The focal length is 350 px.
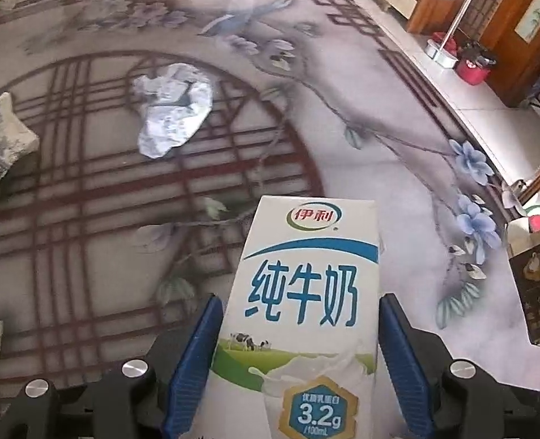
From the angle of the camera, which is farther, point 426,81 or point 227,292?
point 426,81

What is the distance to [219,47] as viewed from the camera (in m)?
0.380

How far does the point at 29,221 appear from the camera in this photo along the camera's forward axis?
233mm

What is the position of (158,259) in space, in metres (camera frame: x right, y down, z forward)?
(-0.079, 0.028, 0.237)

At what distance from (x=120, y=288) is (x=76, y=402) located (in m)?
0.163

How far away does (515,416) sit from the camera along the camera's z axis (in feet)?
0.188

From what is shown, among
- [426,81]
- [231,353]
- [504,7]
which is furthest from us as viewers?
[504,7]

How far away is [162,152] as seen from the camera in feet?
0.906

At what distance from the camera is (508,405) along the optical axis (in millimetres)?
61

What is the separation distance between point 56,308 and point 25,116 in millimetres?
213

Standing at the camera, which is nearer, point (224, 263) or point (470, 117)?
point (224, 263)

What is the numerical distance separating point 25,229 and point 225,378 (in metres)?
0.228

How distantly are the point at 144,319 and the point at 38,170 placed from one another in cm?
16.9

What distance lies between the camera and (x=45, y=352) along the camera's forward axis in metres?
0.188

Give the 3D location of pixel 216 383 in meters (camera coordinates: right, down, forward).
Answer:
(-0.017, 0.049, 0.096)

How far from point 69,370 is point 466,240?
34.0cm

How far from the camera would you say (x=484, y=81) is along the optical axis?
1993 millimetres

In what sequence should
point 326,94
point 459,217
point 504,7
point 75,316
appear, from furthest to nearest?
point 504,7, point 326,94, point 459,217, point 75,316

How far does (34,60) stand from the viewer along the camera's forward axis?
0.334m

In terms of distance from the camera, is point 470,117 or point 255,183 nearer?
point 255,183

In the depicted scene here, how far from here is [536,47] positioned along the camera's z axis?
1513 mm

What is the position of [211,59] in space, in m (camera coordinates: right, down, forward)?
(-0.069, -0.182, 0.365)

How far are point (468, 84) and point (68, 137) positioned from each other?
7.702 feet
